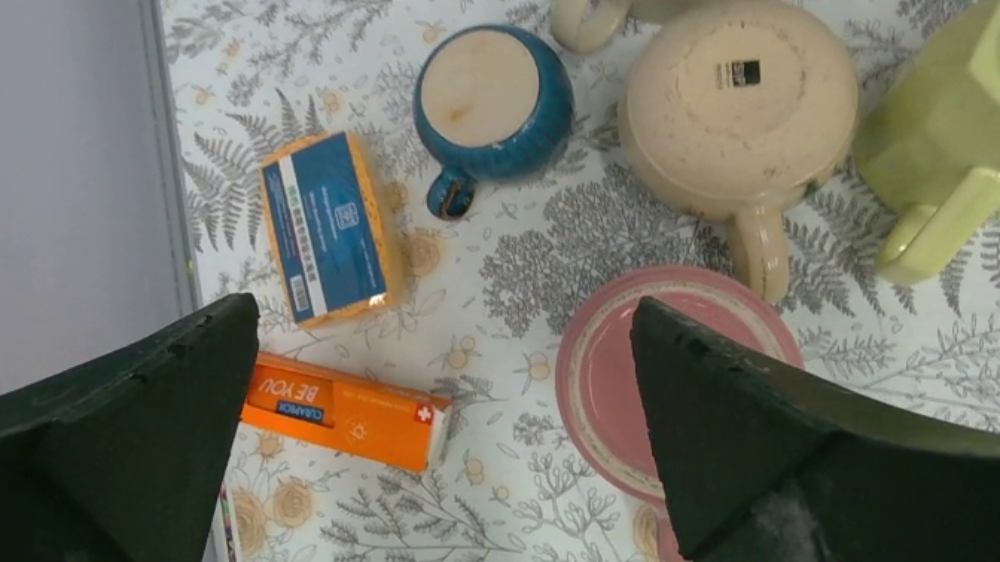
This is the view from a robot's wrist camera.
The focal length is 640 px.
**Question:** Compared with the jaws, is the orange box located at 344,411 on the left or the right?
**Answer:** Left

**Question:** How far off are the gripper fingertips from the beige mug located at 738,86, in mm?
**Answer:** 177 mm

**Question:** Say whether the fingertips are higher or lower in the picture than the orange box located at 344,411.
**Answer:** Higher

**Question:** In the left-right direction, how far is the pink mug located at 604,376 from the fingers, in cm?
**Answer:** Right 5.8 cm

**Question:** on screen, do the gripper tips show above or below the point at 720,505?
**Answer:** Above

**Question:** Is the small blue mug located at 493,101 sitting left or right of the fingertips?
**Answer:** Right

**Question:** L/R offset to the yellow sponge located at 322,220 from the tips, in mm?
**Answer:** Left 72 mm

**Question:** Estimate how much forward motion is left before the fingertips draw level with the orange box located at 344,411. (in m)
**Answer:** 0.067 m

